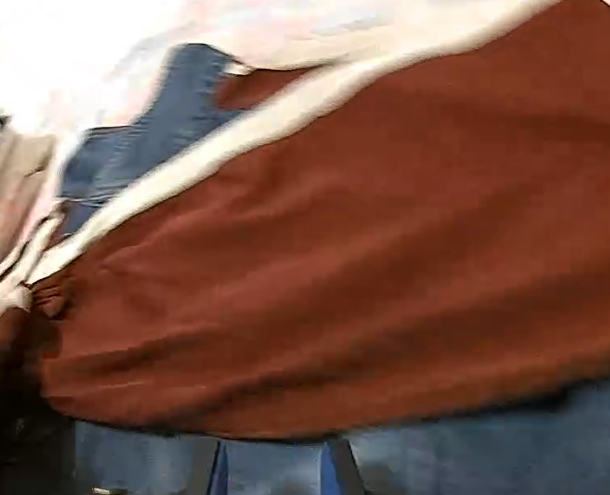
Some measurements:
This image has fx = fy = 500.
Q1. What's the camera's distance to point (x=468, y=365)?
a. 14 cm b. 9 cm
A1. a

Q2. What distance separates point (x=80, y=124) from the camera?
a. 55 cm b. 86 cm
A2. a

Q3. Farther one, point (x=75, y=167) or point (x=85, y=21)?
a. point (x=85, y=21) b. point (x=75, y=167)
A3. a

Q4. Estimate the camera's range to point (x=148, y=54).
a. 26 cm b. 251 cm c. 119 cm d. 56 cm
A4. d

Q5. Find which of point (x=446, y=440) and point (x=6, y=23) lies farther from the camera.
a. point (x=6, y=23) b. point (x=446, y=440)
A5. a

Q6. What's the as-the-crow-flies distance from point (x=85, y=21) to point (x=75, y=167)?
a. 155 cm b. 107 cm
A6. b

